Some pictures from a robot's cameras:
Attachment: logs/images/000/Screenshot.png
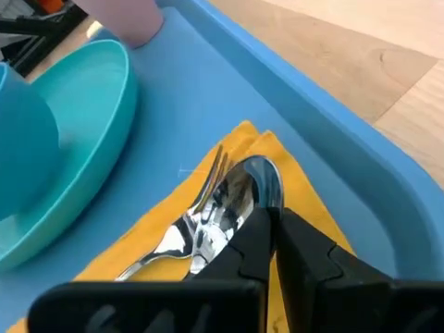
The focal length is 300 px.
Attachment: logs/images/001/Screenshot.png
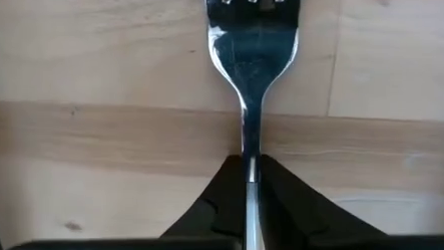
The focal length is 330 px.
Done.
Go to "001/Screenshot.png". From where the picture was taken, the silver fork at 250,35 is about 8.7 cm away.
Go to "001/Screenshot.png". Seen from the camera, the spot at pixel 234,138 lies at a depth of 10.4 cm.
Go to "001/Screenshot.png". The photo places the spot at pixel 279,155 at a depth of 10.5 cm.
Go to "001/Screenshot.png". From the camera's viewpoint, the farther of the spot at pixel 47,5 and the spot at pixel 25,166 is the spot at pixel 25,166.
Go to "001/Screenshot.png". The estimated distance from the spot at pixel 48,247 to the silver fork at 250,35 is 6.9 cm.
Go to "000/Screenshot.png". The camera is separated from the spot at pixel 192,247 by 14.7 cm.
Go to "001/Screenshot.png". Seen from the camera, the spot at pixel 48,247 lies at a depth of 3.6 cm.
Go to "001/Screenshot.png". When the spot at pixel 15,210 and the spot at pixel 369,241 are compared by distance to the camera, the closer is the spot at pixel 369,241.
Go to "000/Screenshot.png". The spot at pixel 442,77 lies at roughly 14.1 cm from the camera.
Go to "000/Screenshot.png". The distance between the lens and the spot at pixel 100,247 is 20.2 cm.
